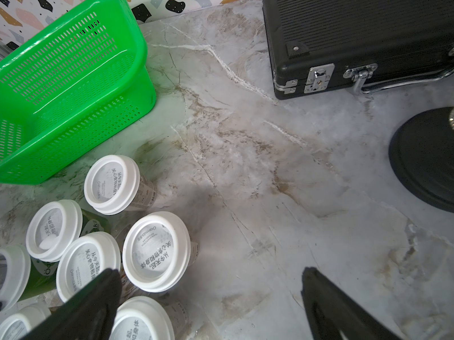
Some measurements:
- Relative to the chrome latch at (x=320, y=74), is steering to the left a move toward or away from it?
- away from
- Would shifting the gripper to the left, as the camera sees it, shrink its sideways misalignment with the chrome latch?
- no
- In normalised coordinates running from -1 at the right edge to +1 at the left edge, is the black case at (x=397, y=36)'s horizontal coordinate positive or negative?
- negative
- Would the black case at (x=397, y=36) be right of centre in a horizontally flipped copy of this image?
- no
